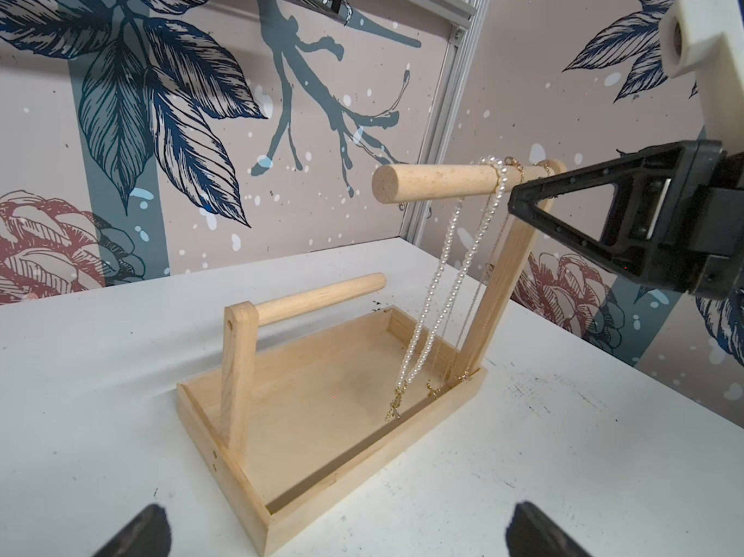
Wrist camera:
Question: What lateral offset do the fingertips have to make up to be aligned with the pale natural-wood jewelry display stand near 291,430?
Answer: Left by 44 mm.

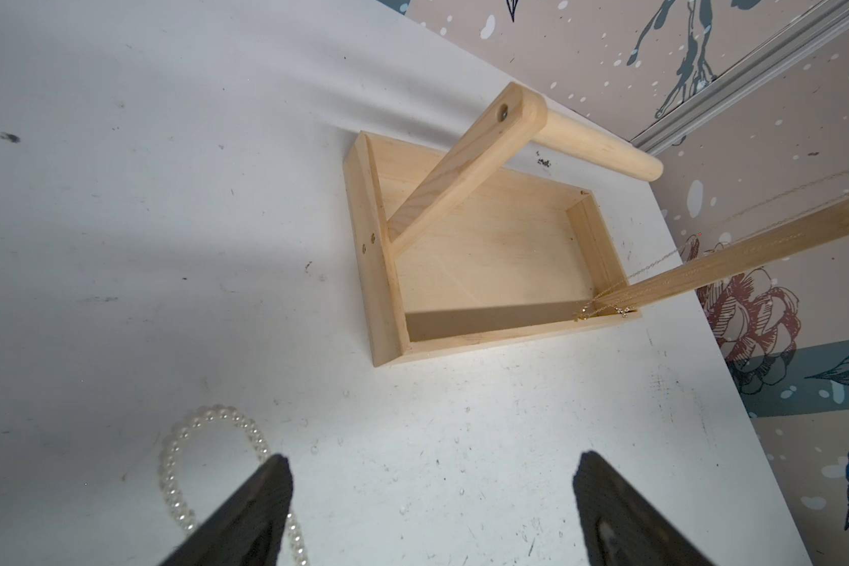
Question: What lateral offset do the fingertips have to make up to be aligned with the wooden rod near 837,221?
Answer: Right by 284 mm.

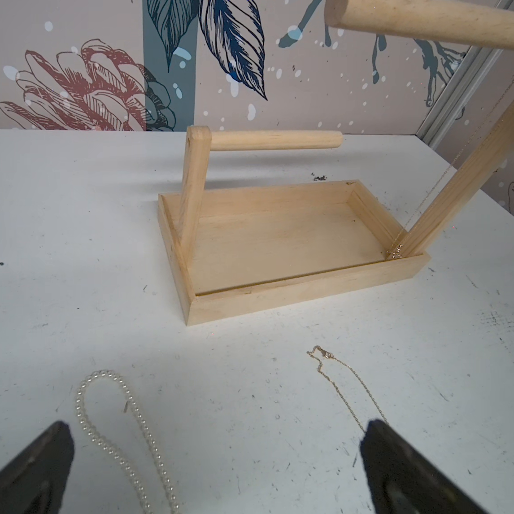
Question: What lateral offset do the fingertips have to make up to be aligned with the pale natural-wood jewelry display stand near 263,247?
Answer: Right by 61 mm.

